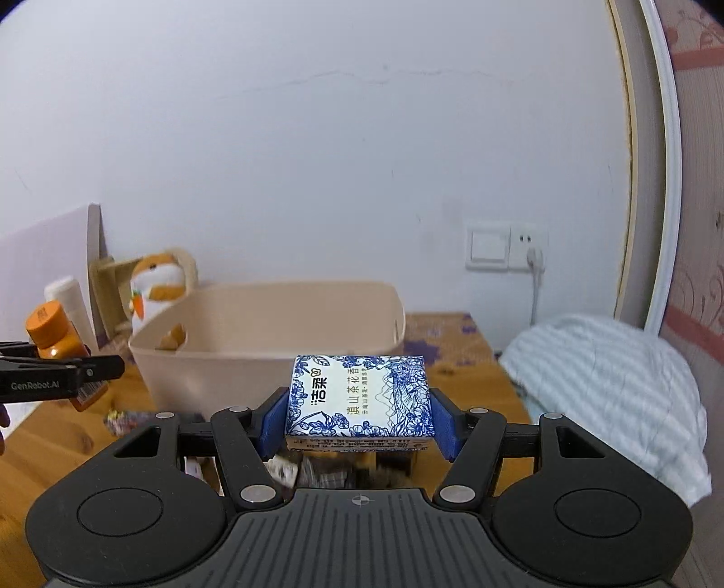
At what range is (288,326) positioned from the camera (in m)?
0.484

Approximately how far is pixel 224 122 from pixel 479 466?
664 mm

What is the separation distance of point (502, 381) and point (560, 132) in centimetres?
49.1

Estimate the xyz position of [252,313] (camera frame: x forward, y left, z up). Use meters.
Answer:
(0.480, 0.158, 0.005)

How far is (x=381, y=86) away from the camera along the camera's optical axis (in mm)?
491

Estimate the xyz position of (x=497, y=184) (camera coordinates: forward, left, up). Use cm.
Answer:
(55.2, -25.3, 24.4)

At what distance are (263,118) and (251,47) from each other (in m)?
0.159

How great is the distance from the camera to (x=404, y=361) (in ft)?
0.466

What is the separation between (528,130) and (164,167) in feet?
2.344

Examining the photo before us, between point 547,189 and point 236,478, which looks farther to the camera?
point 547,189

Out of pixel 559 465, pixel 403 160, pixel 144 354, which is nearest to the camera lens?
pixel 559 465

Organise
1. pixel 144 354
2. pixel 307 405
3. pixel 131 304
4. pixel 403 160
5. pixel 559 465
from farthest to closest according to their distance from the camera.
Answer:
pixel 403 160
pixel 131 304
pixel 144 354
pixel 307 405
pixel 559 465

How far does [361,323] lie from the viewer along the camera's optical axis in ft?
1.546

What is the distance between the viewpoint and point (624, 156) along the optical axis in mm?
495

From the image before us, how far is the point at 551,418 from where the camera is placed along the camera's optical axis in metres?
0.084

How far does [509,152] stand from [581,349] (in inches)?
14.55

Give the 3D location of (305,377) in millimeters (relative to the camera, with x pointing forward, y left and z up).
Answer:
(135, 22, -25)

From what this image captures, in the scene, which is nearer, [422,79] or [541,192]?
[422,79]

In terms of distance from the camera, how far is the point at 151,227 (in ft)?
1.970

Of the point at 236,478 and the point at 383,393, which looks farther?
the point at 383,393

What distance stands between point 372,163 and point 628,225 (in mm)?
578

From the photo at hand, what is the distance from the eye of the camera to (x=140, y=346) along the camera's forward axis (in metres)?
0.321

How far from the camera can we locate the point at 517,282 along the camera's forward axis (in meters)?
0.624
